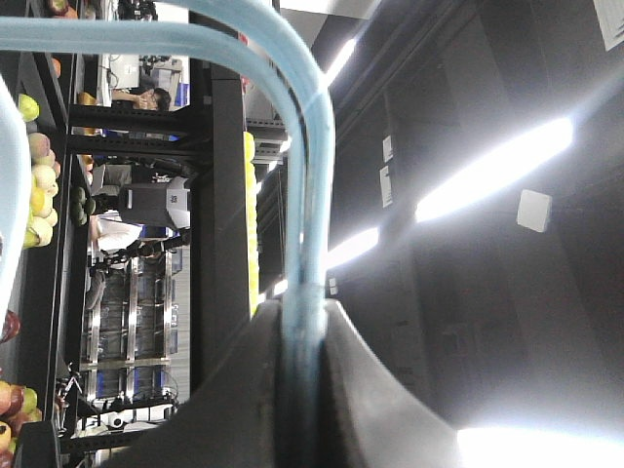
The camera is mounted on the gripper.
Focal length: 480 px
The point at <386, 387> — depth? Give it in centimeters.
8.1
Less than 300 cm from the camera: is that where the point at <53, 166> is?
Yes.
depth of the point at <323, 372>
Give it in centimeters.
8.9
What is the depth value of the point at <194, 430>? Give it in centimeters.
6.6
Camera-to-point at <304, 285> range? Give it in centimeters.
10.2
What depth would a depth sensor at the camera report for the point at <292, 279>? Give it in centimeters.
10.5
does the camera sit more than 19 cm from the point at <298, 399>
No.
